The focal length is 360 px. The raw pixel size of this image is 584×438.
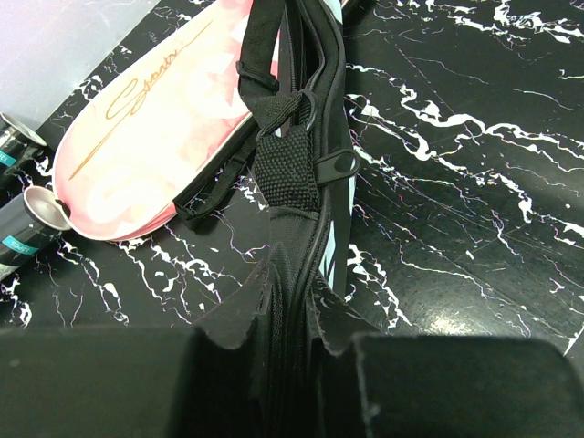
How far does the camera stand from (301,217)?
0.127 meters

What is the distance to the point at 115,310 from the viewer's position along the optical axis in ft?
1.277

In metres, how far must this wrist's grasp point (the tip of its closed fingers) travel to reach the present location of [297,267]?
0.031

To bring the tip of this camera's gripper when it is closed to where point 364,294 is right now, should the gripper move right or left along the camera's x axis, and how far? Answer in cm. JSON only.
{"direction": "right", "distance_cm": 6.5}

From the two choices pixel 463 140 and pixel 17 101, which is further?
pixel 17 101

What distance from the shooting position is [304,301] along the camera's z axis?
11.0 cm

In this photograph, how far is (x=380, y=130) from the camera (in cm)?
36.8

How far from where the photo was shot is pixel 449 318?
0.286m

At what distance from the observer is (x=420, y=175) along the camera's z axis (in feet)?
1.107

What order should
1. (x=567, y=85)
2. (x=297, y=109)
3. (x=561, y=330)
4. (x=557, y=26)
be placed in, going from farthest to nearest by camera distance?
(x=557, y=26), (x=567, y=85), (x=561, y=330), (x=297, y=109)

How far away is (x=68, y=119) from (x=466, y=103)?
55.8cm

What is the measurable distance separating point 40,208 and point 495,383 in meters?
0.499

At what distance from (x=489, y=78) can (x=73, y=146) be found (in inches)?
19.76

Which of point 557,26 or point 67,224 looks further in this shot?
point 67,224

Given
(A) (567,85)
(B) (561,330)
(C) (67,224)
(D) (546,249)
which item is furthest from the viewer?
(C) (67,224)

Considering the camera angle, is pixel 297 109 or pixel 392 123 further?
pixel 392 123

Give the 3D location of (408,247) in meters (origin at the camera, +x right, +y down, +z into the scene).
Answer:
(0.102, 0.023, 0.317)

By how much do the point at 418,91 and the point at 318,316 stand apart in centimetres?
34.8

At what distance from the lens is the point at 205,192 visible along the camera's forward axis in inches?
16.06

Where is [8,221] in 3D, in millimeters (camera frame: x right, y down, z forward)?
(-329, -1, 407)

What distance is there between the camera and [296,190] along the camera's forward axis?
12.7 cm

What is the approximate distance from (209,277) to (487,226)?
267 millimetres

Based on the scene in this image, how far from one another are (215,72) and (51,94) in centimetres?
30.8

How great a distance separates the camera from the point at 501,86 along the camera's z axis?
34.5cm

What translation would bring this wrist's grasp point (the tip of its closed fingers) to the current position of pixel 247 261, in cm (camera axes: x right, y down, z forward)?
(-4.4, 2.0, 21.2)

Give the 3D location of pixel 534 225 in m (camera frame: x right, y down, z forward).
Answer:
(0.199, 0.003, 0.291)

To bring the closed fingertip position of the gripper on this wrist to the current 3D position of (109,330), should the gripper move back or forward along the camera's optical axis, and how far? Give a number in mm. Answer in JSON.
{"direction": "back", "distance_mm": 115}
